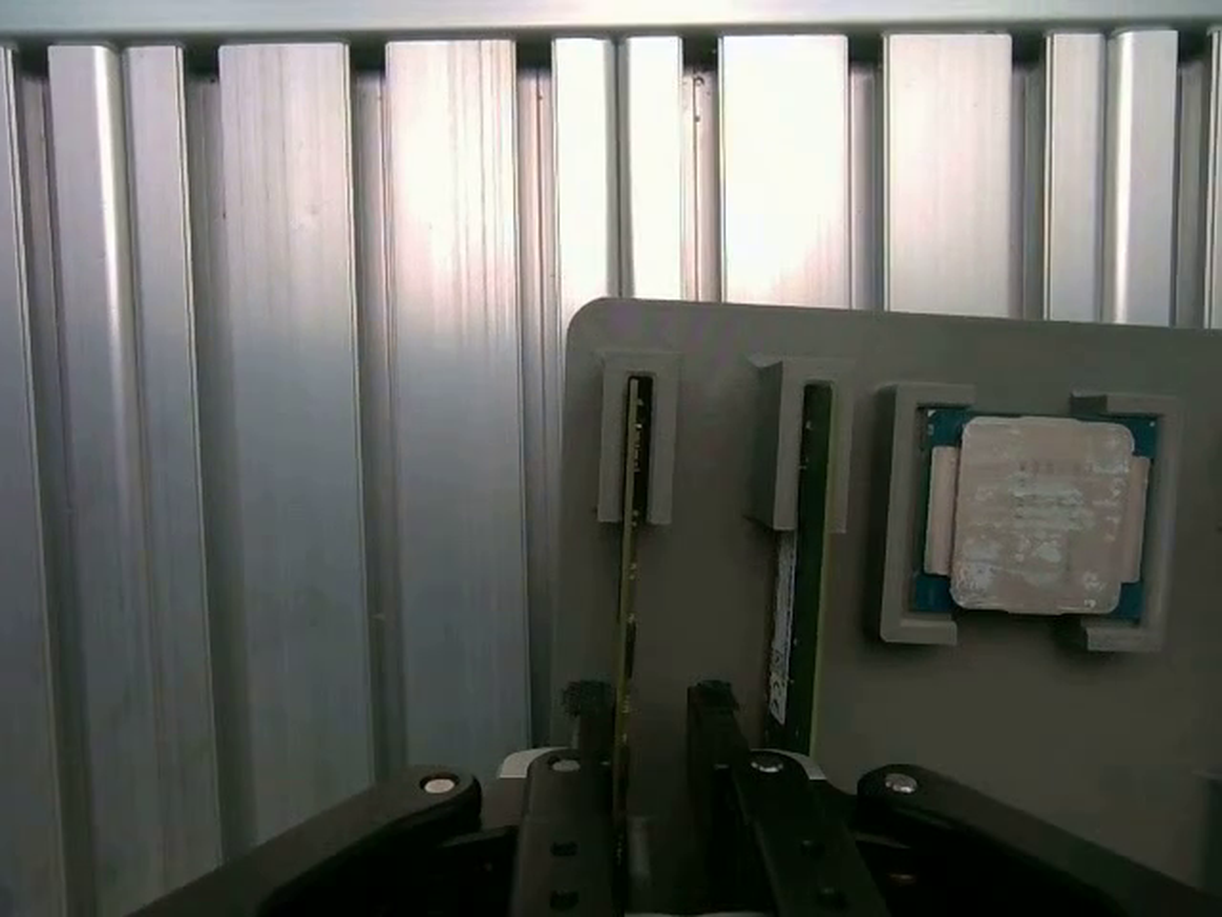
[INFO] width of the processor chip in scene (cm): 3.8
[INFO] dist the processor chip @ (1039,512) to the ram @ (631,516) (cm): 9.0
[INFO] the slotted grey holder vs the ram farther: slotted grey holder
